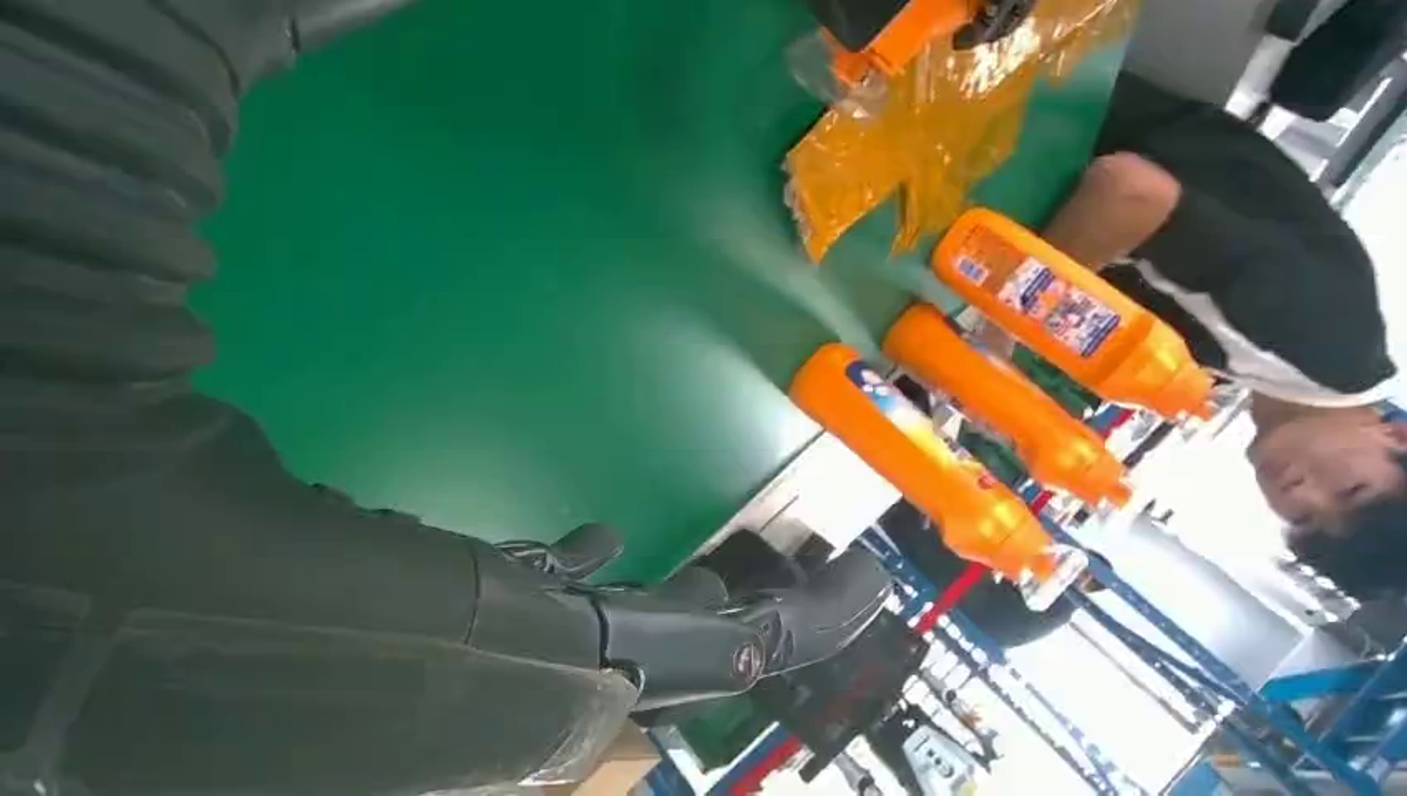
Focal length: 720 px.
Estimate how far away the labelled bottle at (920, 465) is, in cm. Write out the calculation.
Physical size ≈ 28.8 cm
Opposite edges: (805, 363), (1061, 591)
Size in pixels = √((1061 − 805)² + (591 − 363)²) = 343 px
Depth = focal length × physical size / size in pixels = 720 × 28.8 / 343 = 60.5 cm
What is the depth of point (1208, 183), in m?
0.834
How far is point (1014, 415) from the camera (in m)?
0.680
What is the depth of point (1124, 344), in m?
0.600
